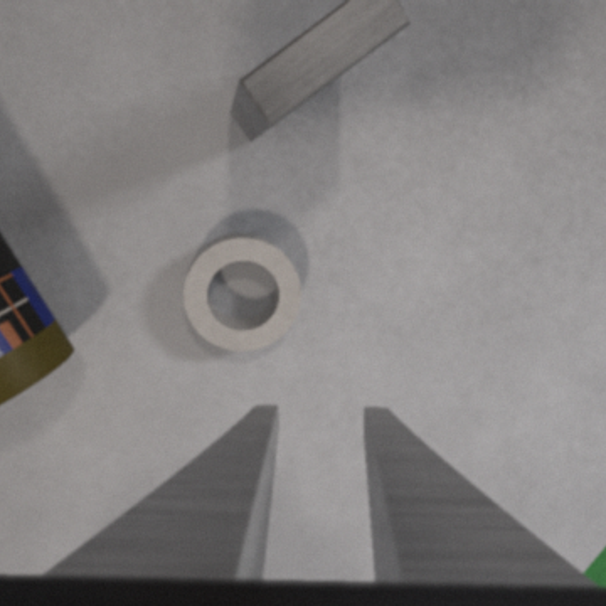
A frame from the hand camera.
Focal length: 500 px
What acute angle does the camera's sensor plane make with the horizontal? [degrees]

18

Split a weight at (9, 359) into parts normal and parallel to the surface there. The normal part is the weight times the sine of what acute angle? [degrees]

49

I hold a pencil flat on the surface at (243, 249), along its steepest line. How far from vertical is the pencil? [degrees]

90

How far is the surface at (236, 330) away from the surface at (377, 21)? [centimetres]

13.6

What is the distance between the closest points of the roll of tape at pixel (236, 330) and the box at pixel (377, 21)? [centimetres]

4.1

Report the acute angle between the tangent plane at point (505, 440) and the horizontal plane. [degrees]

0

